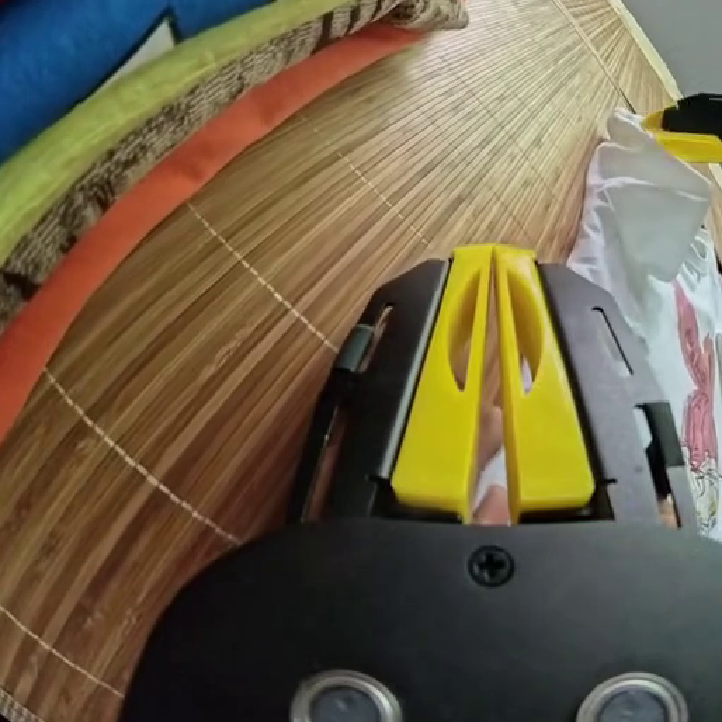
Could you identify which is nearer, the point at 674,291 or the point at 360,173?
the point at 360,173

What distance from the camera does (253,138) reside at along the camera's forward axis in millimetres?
162

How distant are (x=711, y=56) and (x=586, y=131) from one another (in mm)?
2248

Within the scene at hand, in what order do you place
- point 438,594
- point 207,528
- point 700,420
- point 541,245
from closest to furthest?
point 438,594
point 207,528
point 541,245
point 700,420

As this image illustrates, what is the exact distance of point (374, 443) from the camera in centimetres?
7.7

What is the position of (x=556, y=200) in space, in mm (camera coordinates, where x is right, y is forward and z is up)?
(165, 289, 135)

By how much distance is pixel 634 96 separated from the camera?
1.715 ft

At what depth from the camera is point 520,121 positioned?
285mm

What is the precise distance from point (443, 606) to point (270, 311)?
0.434 feet

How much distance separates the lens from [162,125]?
0.303ft

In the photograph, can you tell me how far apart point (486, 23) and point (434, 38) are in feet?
0.385

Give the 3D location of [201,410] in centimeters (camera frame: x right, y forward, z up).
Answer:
(-5.8, 14.4, -2.0)

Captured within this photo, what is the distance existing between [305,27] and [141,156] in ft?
0.241

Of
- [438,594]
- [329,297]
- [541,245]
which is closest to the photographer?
[438,594]

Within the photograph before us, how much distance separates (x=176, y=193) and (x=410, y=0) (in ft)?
0.442

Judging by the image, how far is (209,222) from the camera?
6.13 inches

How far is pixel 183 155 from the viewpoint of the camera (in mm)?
136

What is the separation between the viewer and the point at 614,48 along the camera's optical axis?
56.0cm

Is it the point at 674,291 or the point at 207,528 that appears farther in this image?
the point at 674,291

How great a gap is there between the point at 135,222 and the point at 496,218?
213 mm

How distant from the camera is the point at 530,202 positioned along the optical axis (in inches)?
10.49

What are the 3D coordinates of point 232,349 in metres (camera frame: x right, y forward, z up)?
(-0.049, 0.153, 0.003)

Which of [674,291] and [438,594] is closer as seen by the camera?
[438,594]
